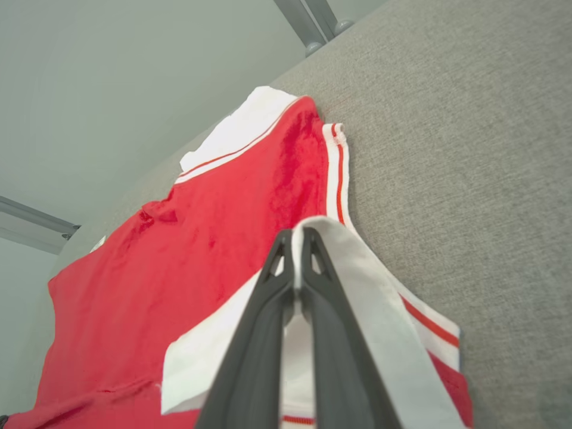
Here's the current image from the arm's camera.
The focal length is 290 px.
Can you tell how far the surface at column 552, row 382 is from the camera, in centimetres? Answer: 9.8 cm.
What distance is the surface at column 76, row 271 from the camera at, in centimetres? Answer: 37.5 cm.
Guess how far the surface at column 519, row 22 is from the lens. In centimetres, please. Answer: 16.5 cm.
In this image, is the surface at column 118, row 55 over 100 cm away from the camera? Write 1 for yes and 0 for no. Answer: 0
